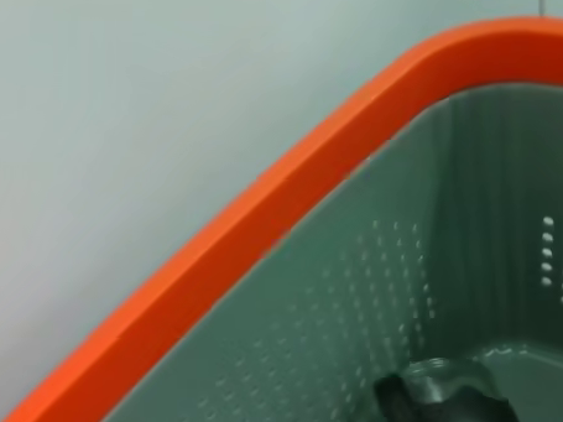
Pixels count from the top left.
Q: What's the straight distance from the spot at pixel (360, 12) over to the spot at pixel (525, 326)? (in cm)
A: 18.1 cm
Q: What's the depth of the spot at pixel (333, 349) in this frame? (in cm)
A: 32.0 cm
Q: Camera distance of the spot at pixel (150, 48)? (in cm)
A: 25.4 cm
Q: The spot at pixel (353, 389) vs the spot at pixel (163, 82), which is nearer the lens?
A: the spot at pixel (163, 82)
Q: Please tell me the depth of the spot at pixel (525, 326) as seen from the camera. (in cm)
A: 38.7 cm
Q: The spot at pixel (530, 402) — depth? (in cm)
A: 37.7 cm
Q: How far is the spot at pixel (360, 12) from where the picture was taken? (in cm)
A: 33.0 cm
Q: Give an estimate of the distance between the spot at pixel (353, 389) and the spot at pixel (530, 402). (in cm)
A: 9.9 cm
